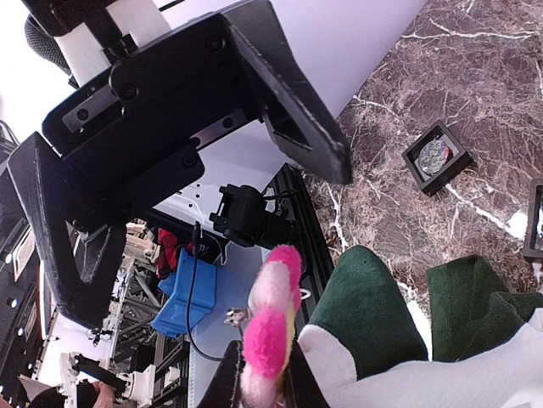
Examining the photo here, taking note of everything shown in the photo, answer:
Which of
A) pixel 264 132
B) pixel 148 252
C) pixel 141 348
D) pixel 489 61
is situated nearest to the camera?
pixel 489 61

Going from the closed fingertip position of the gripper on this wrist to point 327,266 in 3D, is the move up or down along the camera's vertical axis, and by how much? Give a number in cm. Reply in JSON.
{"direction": "down", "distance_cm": 4.0}

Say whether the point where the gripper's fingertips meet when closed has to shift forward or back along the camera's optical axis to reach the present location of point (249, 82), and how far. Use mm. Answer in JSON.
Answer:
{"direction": "forward", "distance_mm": 25}

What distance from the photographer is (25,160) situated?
8.2 centimetres

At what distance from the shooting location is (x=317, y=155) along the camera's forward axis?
81mm

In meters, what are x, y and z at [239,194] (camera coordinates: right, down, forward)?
(-0.037, -0.016, 0.451)

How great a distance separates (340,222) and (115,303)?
3.260m

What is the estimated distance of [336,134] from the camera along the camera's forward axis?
7.0 cm

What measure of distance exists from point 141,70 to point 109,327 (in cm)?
367.6

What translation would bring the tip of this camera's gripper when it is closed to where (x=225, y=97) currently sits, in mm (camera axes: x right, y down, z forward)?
(-18, -100, 31)

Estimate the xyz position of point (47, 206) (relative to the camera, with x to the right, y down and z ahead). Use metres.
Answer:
(-0.069, 0.001, 0.076)

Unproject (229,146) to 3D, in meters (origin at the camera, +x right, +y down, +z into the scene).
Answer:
(-0.077, -0.130, 0.645)

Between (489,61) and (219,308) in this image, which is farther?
(219,308)

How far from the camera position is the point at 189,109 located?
121mm

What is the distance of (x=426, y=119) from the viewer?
1.126ft

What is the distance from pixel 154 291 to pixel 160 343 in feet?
2.451

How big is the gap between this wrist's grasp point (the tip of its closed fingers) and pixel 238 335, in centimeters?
48.8

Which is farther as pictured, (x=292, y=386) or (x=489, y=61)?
(x=489, y=61)

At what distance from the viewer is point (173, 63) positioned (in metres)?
0.105

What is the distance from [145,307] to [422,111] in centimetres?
371.3

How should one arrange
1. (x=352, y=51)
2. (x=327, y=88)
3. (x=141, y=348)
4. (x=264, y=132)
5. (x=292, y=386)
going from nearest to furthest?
(x=292, y=386), (x=352, y=51), (x=327, y=88), (x=264, y=132), (x=141, y=348)

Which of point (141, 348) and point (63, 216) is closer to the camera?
point (63, 216)

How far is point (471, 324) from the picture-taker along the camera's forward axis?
0.189m

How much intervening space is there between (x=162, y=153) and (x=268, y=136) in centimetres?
52.8

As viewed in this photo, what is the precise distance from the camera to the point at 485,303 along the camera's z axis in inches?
7.36

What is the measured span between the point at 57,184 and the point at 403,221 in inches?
13.32

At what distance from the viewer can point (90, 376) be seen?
0.739 metres
